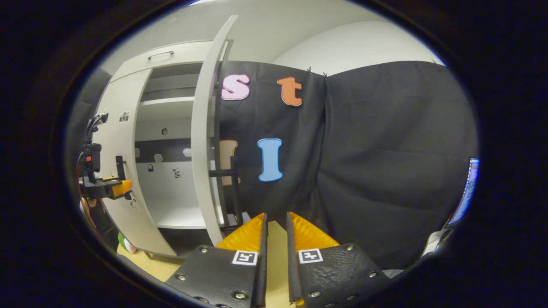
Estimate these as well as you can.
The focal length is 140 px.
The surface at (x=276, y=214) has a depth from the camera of 21.0 inches.
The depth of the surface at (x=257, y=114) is 18.9 inches.
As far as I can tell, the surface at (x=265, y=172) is 19.7 inches from the camera.
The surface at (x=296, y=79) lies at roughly 20.7 inches from the camera.
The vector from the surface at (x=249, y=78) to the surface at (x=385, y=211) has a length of 29.7 inches.
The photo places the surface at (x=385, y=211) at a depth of 12.6 inches.
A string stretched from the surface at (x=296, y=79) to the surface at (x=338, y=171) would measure 19.3 inches.
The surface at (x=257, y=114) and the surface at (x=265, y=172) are 9.7 inches apart.
